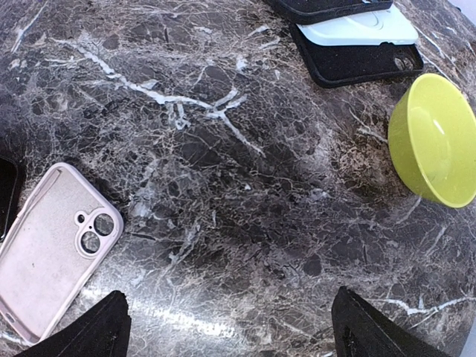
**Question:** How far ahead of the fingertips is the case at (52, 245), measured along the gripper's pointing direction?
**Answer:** 2 inches

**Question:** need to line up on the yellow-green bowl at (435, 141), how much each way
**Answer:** 8 inches right; 1 inch up

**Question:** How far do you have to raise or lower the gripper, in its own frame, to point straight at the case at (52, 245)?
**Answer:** 1 inch down

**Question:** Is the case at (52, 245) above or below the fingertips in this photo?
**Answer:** above

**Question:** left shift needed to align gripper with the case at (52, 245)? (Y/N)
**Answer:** Y

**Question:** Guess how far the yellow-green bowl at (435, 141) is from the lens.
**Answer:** 8 inches

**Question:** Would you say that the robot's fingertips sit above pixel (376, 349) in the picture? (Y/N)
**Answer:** Y

